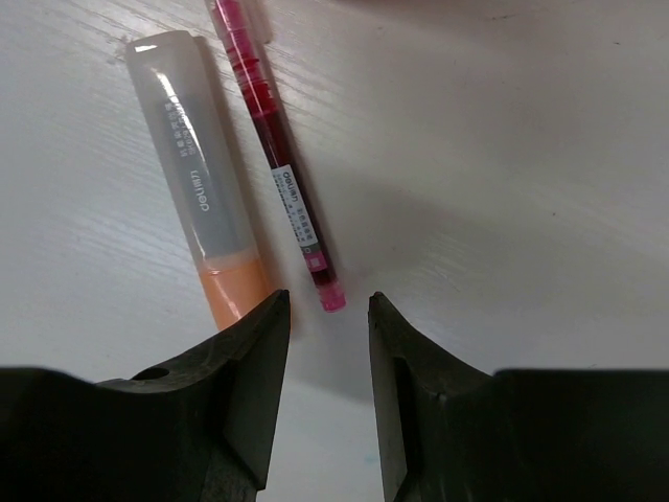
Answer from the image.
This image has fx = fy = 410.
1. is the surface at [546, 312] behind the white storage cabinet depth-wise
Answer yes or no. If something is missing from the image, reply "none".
none
2. What depth does the camera see the dark pink pen at? A rough figure will do. If something is missing from the image, reply "none".
Close to 0.14m.
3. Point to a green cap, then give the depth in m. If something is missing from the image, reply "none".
none
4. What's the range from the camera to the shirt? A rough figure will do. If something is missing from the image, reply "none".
none
